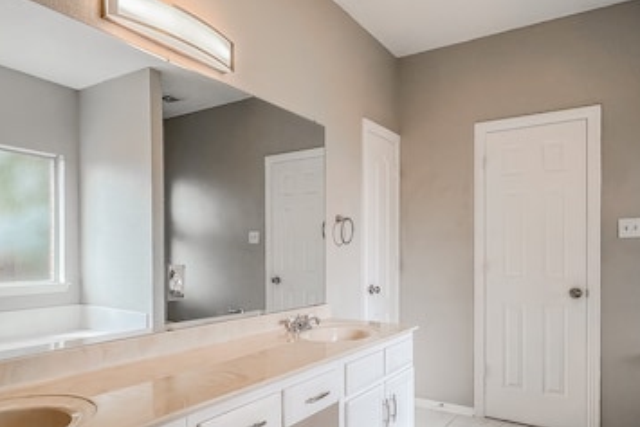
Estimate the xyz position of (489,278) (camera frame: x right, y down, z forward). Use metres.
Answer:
(1.15, 0.46, 3.39)

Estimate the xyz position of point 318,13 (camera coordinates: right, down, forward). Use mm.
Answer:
(-27, -1113, 2884)

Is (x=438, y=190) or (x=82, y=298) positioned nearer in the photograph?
(x=82, y=298)

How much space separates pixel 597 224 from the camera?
308 centimetres

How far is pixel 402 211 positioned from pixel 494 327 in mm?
1054

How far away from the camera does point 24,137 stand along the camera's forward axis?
55.8 inches

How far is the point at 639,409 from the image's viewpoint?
2.88 metres

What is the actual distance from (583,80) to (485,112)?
577 mm

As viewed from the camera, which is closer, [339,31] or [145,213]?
[145,213]

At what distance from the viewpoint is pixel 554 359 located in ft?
10.3

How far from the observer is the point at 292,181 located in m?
2.57

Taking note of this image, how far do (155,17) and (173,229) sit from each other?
0.77 metres

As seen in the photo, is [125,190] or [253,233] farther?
[253,233]

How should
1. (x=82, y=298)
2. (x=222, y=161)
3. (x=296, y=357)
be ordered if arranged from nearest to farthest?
(x=82, y=298) < (x=296, y=357) < (x=222, y=161)

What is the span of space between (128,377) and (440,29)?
3001 mm

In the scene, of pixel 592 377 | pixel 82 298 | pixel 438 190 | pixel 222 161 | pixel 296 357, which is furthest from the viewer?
pixel 438 190

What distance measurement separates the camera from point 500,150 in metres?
3.43

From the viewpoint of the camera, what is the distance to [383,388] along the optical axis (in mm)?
2170

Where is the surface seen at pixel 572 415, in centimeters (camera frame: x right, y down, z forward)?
(158, 128, 305)

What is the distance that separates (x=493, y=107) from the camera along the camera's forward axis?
3.49 metres

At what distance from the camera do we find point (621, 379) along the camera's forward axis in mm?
2944

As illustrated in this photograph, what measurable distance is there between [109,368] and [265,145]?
1280 mm

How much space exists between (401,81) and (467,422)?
2507mm
